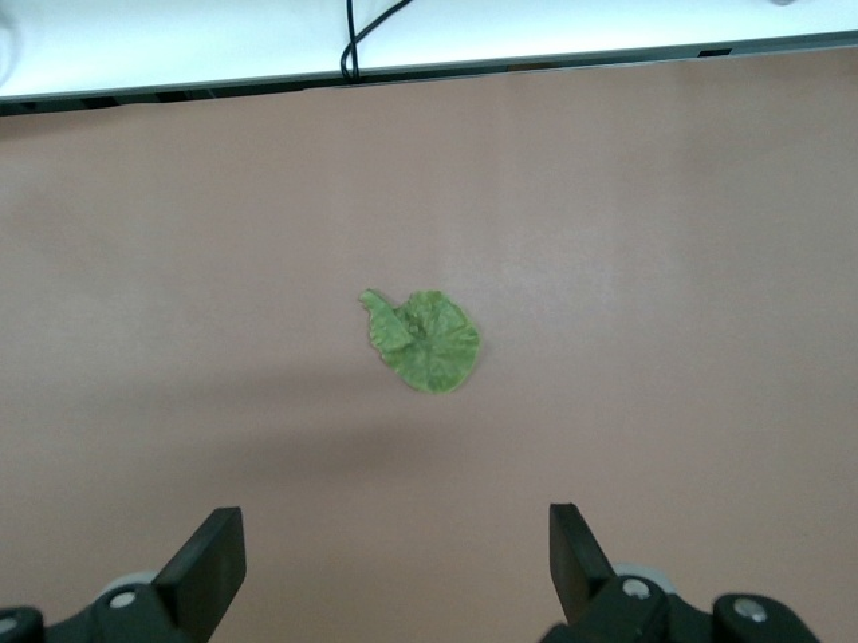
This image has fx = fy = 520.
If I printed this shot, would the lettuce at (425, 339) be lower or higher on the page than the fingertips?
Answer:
higher
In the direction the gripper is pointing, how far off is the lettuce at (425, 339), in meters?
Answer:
0.415
